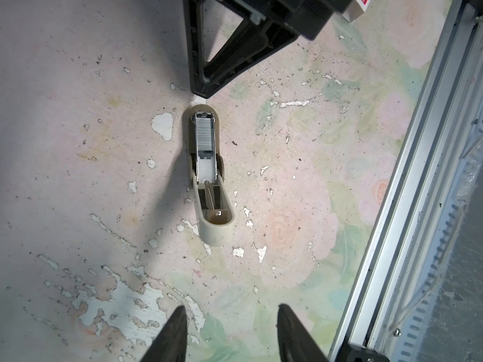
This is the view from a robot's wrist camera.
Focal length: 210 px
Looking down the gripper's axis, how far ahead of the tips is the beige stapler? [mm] Around 102 mm.
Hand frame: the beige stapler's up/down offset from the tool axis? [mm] Up: 53 mm.
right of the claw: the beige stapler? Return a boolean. False
